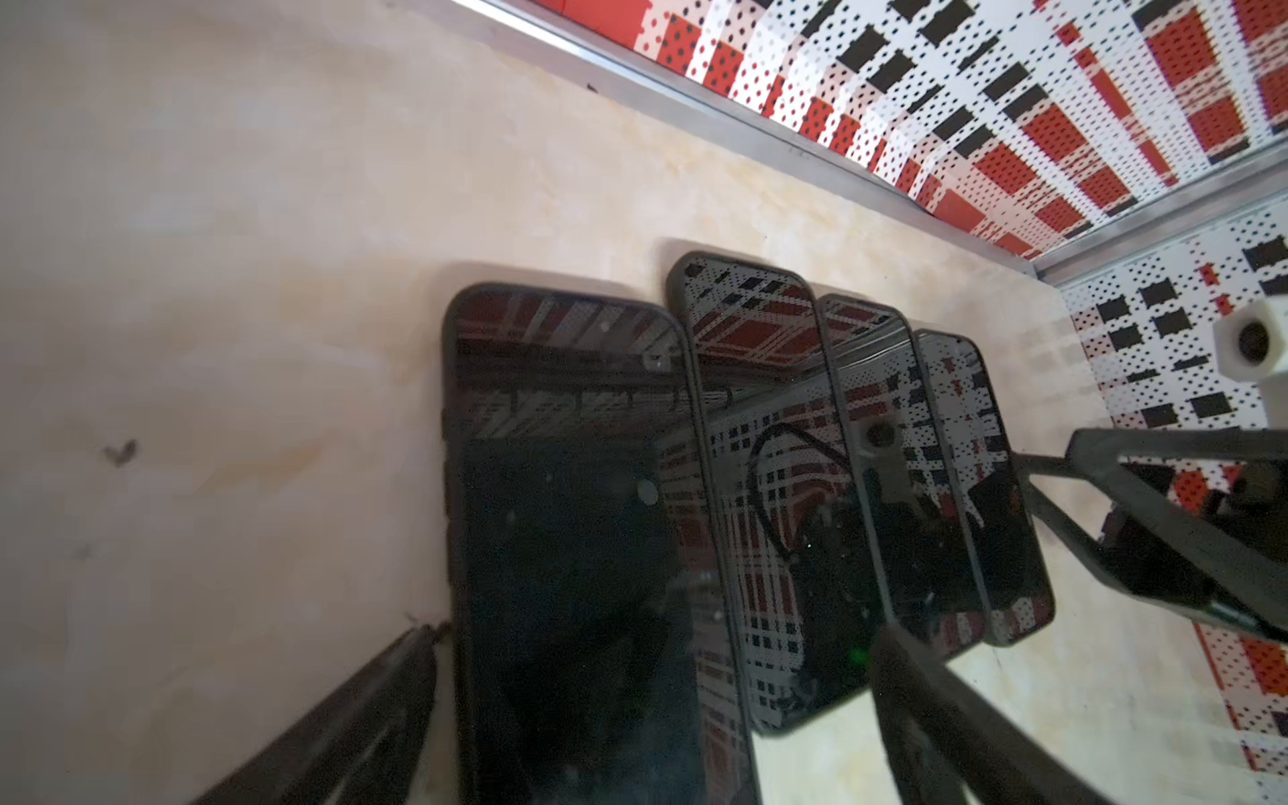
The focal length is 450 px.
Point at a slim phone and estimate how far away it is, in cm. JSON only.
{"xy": [597, 675], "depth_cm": 10.8}
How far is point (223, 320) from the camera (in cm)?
9.6
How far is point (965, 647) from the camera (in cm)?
19.1
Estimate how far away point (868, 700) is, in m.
0.16
